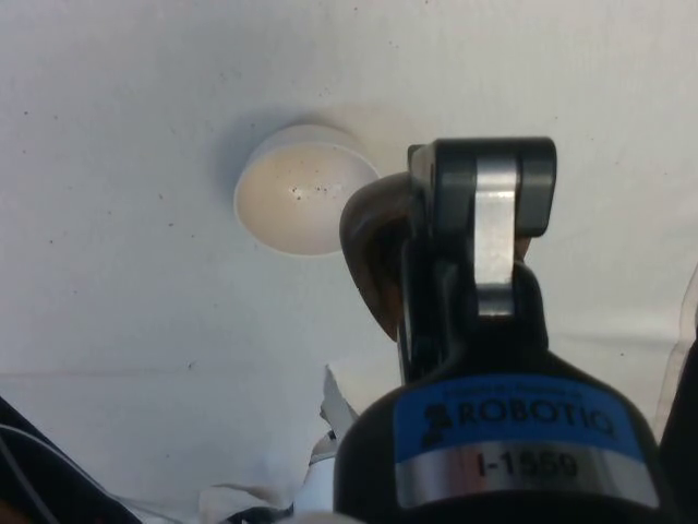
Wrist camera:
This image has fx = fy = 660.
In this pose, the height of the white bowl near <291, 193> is 6 centimeters.
